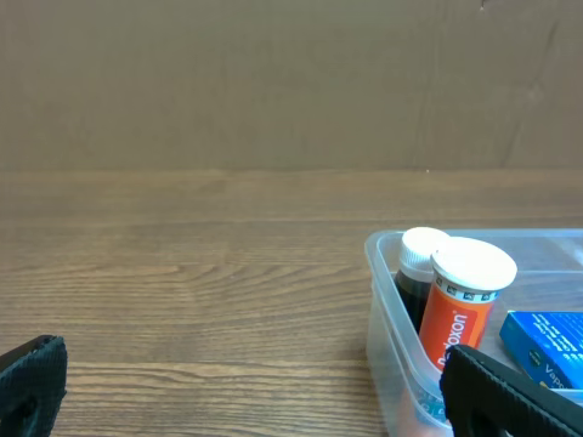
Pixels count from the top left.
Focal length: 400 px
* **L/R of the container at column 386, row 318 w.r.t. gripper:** Right
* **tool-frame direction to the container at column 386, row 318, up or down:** Down
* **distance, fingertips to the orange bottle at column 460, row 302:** 11.9 cm
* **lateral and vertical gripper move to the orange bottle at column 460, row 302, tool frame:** Right: 9.1 cm, down: 3.6 cm
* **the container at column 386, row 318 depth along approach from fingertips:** 9.9 cm
